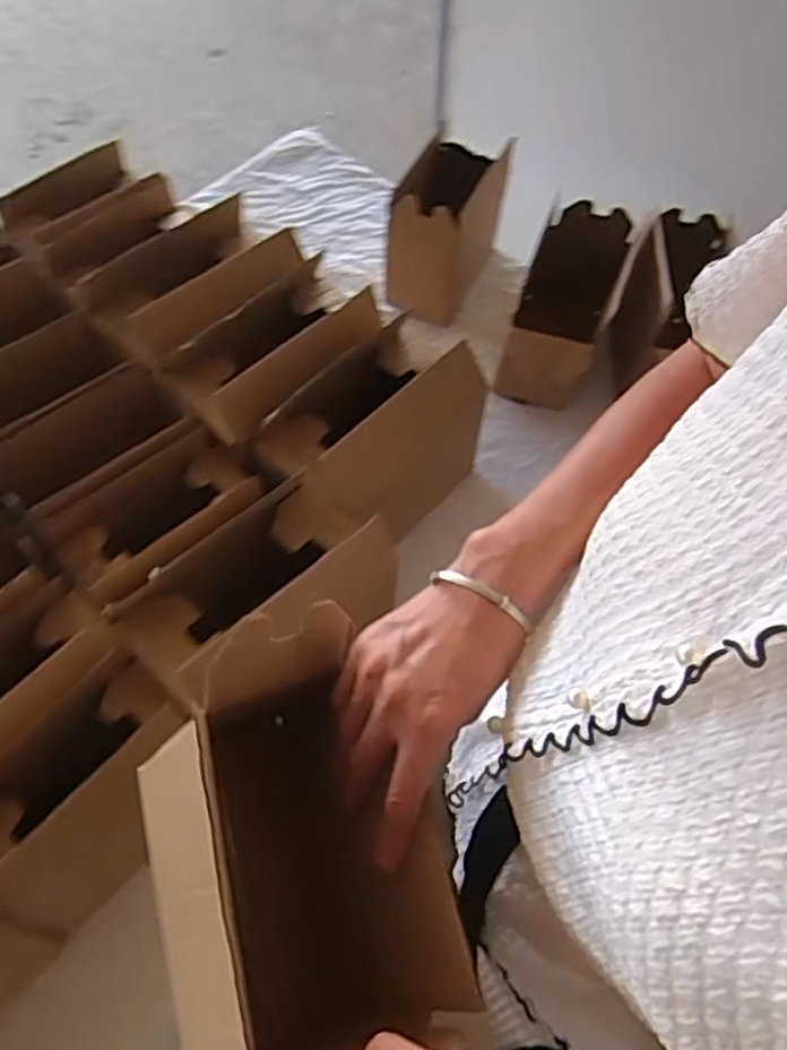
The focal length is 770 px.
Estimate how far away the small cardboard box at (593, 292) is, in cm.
99.8
